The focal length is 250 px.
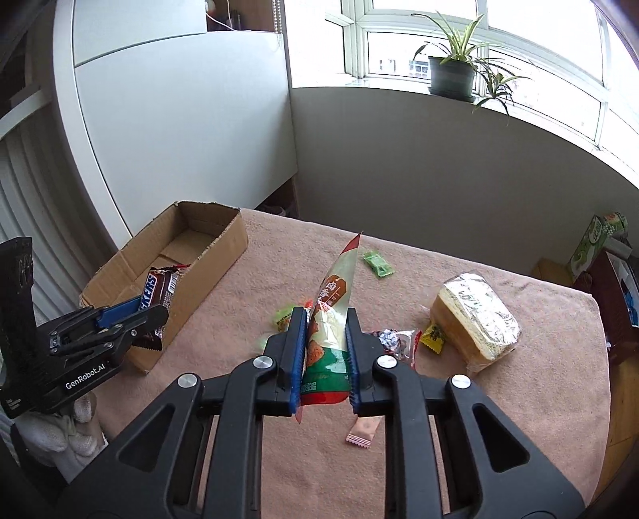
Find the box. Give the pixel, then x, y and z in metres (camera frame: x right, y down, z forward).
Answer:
(207,256), at (-0.143, 0.005, 0.287)

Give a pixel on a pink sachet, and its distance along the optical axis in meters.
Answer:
(360,432), 0.177 meters

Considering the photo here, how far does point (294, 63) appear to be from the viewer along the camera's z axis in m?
0.633

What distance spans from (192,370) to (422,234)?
803 millimetres

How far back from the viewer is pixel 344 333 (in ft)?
0.323

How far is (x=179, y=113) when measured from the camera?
15.19 inches

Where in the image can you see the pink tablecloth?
[499,399]

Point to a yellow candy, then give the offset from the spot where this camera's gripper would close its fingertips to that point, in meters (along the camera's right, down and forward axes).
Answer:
(435, 335), offset (0.126, 0.056, 0.114)

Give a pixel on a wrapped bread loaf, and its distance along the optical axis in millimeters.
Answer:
(474, 314), 218 millimeters

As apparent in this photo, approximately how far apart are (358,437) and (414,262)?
24.3cm

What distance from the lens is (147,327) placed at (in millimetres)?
148

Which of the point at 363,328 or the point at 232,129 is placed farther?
the point at 232,129

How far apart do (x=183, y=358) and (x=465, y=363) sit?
32.1 cm

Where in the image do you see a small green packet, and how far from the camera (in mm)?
[378, 262], 334 mm

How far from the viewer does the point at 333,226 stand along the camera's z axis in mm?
976

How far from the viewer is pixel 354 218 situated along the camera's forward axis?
90.9 cm

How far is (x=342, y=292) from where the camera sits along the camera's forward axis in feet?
0.384

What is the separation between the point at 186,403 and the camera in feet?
0.174

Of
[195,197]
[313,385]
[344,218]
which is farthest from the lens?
[344,218]

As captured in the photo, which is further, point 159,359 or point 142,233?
point 142,233

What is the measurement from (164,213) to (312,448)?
0.421m

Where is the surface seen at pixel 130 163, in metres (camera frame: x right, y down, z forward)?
(-0.345, -0.162, 0.325)

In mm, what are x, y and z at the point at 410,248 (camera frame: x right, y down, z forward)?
(135, -6, 356)
